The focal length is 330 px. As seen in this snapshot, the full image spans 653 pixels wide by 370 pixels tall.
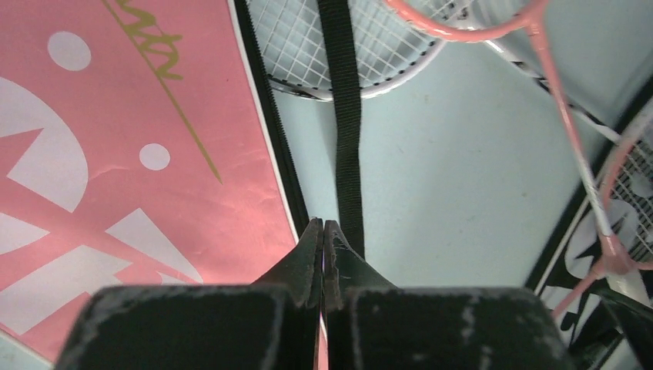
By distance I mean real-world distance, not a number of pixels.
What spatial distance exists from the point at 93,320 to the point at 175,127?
177 mm

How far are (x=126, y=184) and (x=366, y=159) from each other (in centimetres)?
15.8

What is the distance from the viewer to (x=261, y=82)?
19.1cm

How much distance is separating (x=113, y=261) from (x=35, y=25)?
0.452ft

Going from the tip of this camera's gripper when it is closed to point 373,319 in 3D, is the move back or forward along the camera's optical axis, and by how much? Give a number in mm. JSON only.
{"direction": "back", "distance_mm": 117}

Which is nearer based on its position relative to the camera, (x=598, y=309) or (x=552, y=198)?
(x=552, y=198)

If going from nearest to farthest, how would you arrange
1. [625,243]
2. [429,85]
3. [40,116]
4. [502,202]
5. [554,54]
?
[40,116], [429,85], [554,54], [502,202], [625,243]

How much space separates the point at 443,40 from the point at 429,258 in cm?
18.2

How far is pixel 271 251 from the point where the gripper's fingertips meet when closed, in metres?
0.097

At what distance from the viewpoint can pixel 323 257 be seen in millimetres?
100

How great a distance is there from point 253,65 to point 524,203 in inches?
10.77

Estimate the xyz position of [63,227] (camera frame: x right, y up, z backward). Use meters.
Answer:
(-0.160, -0.025, -0.198)

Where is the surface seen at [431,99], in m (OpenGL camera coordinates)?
(0.077, 0.065, -0.247)

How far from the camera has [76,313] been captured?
0.707 feet

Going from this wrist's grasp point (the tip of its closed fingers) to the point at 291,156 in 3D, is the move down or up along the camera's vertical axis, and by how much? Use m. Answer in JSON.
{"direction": "up", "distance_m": 0.037}

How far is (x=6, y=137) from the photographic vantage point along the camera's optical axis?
0.174m

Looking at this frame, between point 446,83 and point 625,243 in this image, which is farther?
point 625,243

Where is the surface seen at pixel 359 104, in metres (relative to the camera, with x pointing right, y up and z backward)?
(0.020, 0.054, -0.219)

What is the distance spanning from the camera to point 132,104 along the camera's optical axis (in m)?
0.182

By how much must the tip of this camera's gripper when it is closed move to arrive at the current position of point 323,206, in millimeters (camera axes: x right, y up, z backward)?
(-2, 2, -101)

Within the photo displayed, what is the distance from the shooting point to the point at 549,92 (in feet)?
0.874

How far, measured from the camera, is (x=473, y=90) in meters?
0.255

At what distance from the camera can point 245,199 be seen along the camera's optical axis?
217 mm

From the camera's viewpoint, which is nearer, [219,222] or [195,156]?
[195,156]

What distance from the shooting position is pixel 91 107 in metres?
0.179

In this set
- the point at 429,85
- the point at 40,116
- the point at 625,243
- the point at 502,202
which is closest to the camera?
the point at 40,116

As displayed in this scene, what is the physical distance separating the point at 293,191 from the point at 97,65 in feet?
0.424
